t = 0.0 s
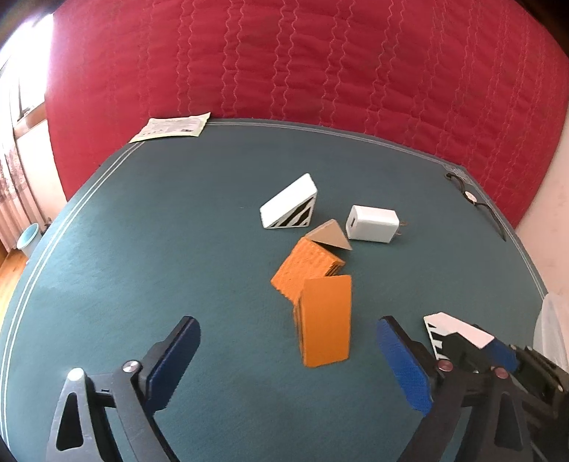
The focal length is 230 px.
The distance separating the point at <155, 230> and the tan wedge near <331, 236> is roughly 16 centimetres.
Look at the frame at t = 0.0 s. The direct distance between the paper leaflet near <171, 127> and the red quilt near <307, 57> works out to 29 centimetres.
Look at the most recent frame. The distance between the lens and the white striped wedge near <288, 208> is 19 centimetres.
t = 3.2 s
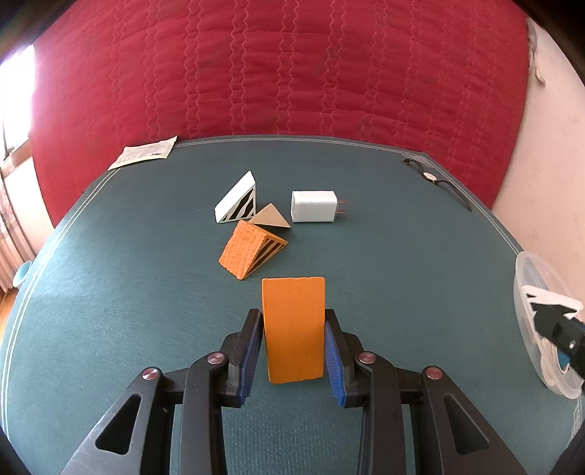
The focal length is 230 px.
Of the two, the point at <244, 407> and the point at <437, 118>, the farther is the point at <437, 118>.
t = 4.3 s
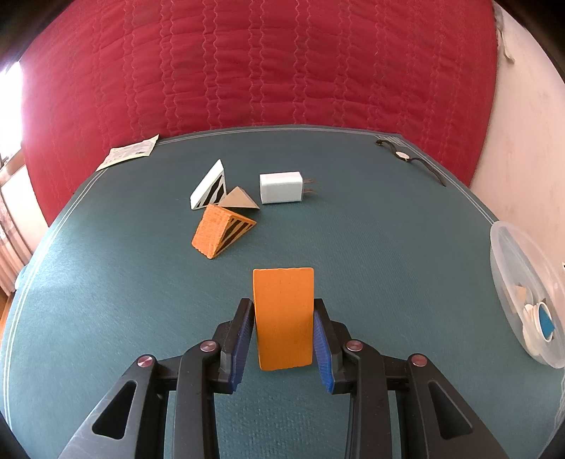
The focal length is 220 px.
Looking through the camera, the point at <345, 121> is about 47 centimetres away.
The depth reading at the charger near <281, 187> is 21 centimetres.
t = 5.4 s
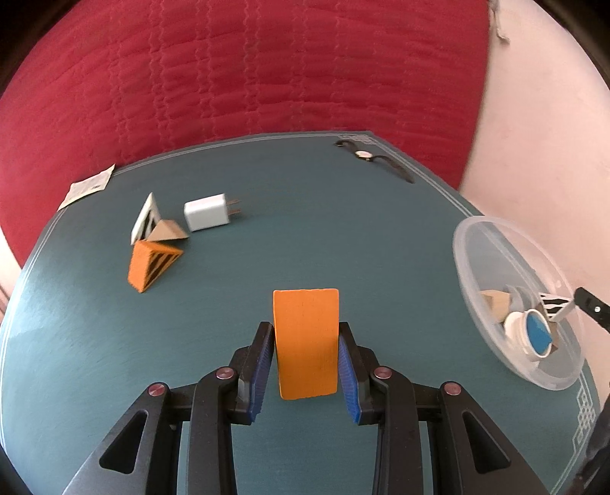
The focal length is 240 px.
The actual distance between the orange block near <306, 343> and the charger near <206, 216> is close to 18 centimetres.
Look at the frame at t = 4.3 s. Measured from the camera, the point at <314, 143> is 37 centimetres away.
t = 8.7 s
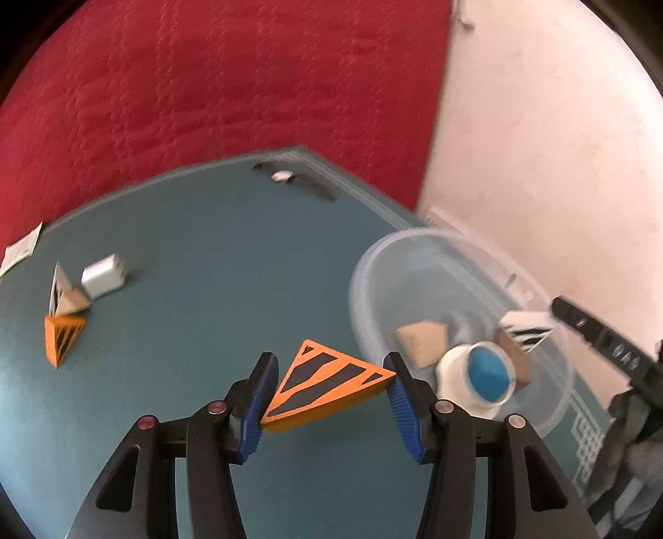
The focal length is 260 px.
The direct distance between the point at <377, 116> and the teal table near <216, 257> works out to 59 centimetres.
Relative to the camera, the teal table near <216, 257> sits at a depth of 24 centimetres.
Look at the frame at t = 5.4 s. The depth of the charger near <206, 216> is 22 centimetres.
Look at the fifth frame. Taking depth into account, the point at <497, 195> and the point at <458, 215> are 18 centimetres apart.
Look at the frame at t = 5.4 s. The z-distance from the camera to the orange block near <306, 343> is 10 centimetres.
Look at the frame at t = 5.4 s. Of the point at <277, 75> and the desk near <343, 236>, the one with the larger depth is the point at <277, 75>.
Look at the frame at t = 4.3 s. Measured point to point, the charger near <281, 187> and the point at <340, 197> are 8 centimetres apart.
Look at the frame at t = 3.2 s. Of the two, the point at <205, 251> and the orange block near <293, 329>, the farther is the point at <205, 251>.
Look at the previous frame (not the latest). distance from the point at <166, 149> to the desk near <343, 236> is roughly 44 centimetres
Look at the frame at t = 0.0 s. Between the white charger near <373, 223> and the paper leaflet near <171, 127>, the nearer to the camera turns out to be the white charger.
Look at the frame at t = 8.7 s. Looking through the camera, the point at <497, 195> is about 62 centimetres away.
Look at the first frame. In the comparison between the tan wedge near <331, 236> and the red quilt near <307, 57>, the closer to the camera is the tan wedge.
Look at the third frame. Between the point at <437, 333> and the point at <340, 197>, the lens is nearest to the point at <437, 333>.
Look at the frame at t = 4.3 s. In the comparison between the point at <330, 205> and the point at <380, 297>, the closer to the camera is the point at <380, 297>.
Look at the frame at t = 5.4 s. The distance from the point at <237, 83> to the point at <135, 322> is 48 centimetres.
